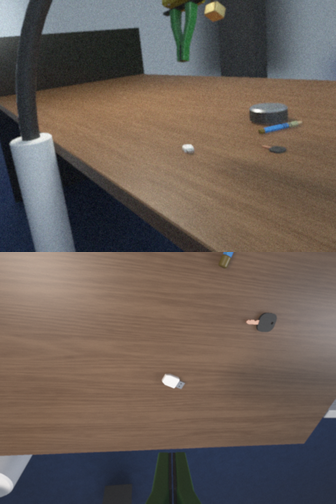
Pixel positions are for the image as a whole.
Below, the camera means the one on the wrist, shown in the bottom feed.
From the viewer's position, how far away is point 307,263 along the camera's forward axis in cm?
22.6

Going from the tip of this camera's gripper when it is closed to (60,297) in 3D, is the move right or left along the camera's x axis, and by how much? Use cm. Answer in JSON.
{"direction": "left", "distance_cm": 12.5}

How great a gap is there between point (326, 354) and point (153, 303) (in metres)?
0.30

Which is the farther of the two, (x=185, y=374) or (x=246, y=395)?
(x=246, y=395)

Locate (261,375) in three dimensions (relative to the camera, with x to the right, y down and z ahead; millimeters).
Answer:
(158, -3, 305)

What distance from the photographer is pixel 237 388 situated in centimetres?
31.1

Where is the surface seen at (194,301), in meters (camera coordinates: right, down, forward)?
(0.034, -0.097, 0.229)

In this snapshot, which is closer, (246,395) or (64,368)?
(64,368)

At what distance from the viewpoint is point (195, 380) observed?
290 millimetres

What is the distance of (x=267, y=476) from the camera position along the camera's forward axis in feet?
5.89

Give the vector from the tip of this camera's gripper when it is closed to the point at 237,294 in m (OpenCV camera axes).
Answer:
(0.086, -0.165, 0.108)

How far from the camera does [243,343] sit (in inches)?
10.59

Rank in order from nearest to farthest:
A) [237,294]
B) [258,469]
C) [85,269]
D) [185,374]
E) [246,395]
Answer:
[85,269] → [237,294] → [185,374] → [246,395] → [258,469]

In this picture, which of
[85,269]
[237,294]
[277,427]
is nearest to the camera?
[85,269]

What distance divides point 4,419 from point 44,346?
0.478ft

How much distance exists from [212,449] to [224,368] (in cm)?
133.8

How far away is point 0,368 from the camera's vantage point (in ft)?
0.77

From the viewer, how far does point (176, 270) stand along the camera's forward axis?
0.21 metres

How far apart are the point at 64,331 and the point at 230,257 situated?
0.704 ft

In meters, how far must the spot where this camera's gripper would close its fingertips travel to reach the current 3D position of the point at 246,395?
0.24

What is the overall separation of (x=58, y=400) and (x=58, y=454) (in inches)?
48.36

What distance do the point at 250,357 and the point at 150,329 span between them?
163mm

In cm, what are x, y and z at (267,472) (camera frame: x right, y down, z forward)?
(95.8, 91.2, 174.8)

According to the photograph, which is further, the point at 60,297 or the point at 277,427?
the point at 277,427

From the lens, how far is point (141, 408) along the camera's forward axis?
303 mm

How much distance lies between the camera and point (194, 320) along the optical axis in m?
0.24

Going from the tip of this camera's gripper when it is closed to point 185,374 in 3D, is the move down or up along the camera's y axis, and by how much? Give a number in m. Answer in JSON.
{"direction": "up", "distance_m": 0.063}
